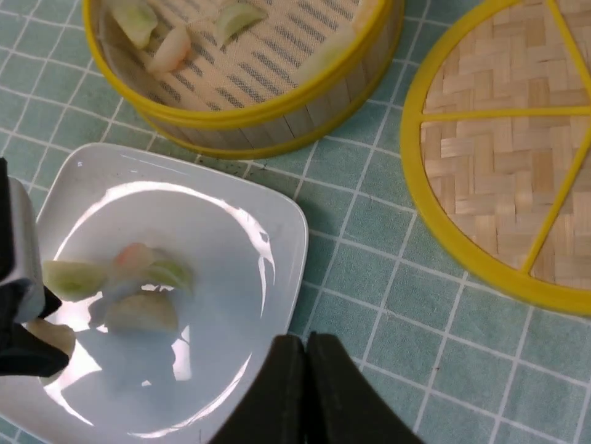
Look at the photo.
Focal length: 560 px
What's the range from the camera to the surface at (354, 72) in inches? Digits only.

16.5

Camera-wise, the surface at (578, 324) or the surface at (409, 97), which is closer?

surface at (578, 324)

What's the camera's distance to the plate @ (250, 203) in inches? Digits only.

17.6

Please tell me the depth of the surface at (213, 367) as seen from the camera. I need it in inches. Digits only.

16.7

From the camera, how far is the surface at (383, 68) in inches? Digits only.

18.0

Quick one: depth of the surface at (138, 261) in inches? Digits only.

17.7

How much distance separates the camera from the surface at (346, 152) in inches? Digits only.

17.7

